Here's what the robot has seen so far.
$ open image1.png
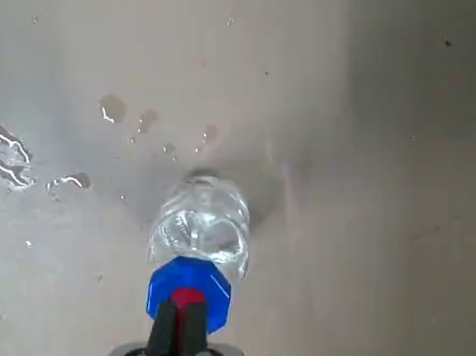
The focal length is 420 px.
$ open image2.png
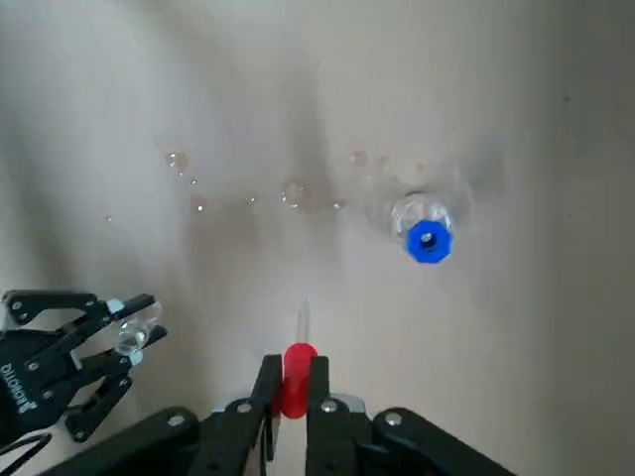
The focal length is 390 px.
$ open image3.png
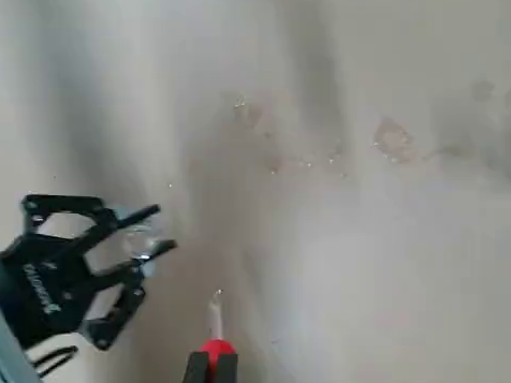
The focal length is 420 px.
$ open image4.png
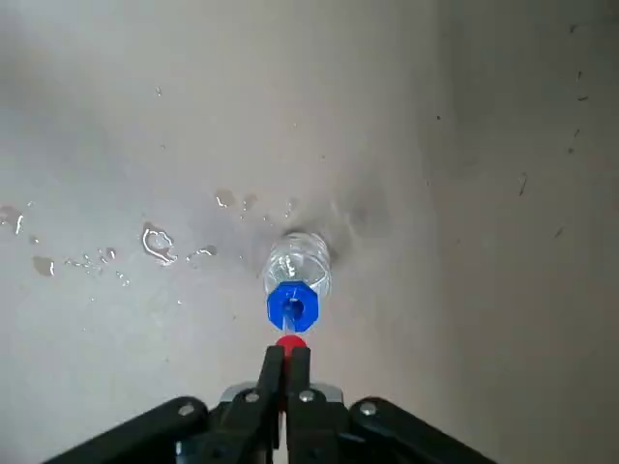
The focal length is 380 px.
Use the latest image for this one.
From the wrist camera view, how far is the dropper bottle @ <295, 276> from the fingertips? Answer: Around 0.119 metres.
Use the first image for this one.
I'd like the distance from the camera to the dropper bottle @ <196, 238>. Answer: Around 0.210 metres.
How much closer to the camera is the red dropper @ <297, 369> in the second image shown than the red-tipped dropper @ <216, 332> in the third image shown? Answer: 0.363 metres.
